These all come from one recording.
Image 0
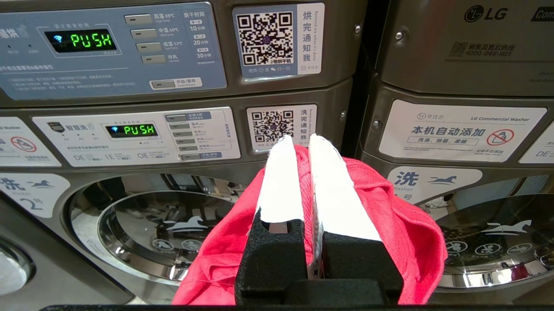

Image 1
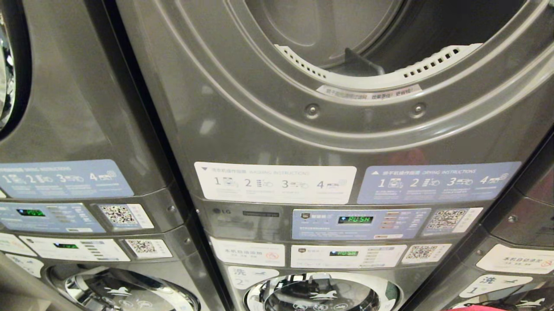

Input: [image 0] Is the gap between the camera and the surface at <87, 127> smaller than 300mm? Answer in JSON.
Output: {"result": false}
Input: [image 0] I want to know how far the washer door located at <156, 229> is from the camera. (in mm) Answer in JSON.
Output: {"result_mm": 653}
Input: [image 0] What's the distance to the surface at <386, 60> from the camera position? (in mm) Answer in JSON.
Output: {"result_mm": 357}
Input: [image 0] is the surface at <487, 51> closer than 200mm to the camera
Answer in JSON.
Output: {"result": false}
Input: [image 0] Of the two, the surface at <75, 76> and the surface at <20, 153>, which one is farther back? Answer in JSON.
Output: {"result": "surface at <20, 153>"}
